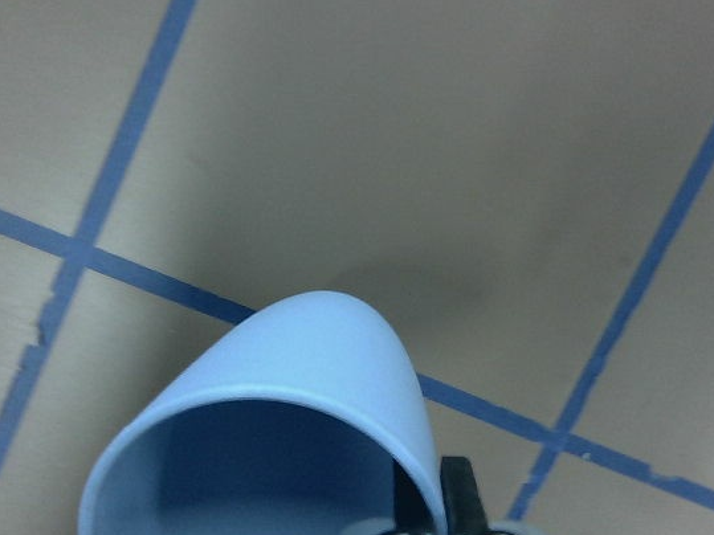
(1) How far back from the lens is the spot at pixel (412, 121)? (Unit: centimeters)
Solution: It's about 27.1 cm away.
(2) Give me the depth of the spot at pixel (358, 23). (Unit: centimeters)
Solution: Roughly 26.3 cm from the viewpoint.
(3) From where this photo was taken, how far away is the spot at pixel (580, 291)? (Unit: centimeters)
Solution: 29.1 cm, roughly.
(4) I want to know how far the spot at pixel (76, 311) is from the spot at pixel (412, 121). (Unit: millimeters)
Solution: Approximately 170 mm.
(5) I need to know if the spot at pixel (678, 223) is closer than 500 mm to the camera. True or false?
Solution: true
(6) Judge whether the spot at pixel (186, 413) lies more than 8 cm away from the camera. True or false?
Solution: true
